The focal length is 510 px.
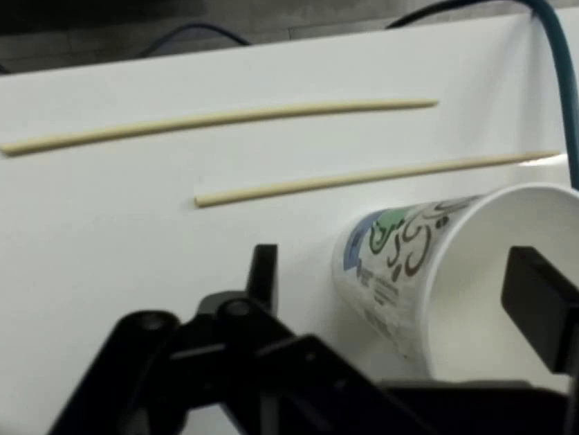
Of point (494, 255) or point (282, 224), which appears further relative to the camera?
point (282, 224)

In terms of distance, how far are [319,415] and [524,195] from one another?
0.126 m

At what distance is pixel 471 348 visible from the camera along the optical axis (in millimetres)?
237

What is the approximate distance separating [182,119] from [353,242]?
10.1 cm

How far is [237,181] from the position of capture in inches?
9.96

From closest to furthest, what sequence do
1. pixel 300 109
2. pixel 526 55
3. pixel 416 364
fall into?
pixel 416 364 < pixel 300 109 < pixel 526 55

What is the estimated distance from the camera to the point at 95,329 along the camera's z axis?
23.8cm

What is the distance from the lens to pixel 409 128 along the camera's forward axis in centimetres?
27.7

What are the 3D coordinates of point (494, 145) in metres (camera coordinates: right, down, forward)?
(0.119, -0.042, 0.293)

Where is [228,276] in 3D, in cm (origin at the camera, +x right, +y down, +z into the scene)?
(-3.0, 3.0, 25.4)

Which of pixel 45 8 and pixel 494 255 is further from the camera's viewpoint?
pixel 45 8

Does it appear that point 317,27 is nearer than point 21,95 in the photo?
No

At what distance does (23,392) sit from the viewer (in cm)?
23.2

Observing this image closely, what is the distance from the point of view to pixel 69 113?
23.0cm

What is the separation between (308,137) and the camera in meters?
0.262

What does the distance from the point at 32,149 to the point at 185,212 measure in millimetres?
72

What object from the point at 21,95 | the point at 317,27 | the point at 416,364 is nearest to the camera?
the point at 416,364

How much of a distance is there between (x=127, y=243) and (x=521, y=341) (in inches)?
7.20

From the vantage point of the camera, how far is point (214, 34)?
1.069 meters

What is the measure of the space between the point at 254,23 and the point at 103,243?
0.954 metres

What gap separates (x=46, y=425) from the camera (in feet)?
0.771

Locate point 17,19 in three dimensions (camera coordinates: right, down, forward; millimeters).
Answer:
(-520, -379, 979)

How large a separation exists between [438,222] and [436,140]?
0.121m
